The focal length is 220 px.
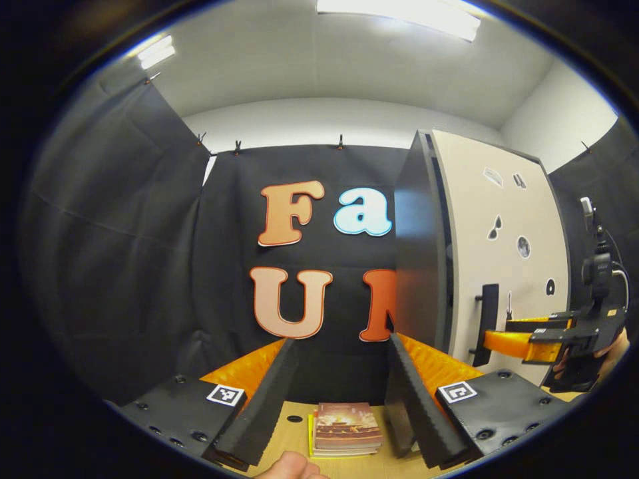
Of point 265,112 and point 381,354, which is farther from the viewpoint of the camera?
point 265,112

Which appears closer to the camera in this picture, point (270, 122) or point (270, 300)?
point (270, 300)

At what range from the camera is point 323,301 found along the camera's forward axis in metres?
0.722

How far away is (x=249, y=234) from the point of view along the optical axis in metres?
0.854

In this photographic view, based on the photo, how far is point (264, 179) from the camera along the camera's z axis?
37.49 inches

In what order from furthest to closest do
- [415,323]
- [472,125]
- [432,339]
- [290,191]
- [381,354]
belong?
[472,125], [290,191], [381,354], [415,323], [432,339]

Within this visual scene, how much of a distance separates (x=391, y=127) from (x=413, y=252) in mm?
1658

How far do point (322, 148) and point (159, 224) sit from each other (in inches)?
34.29

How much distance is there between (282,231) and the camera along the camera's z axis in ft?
2.728

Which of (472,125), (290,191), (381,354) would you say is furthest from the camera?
(472,125)

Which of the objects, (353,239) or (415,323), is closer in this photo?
(415,323)

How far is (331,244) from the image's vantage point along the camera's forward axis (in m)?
0.785

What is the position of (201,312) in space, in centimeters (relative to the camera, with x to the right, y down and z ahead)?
(-50.4, 33.9, 74.6)

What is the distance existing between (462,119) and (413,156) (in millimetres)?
2066

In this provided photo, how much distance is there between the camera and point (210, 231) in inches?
33.34

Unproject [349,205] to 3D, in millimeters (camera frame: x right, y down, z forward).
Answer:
(120, -153, 836)

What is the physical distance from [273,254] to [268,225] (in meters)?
0.137

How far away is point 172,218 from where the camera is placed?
0.738 meters

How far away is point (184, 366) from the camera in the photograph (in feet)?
2.012

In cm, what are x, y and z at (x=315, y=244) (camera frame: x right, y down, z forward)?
(-1.7, 2.1, 79.6)

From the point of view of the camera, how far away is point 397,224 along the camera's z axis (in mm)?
647

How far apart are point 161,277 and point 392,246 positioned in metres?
0.912

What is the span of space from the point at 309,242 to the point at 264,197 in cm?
32.0
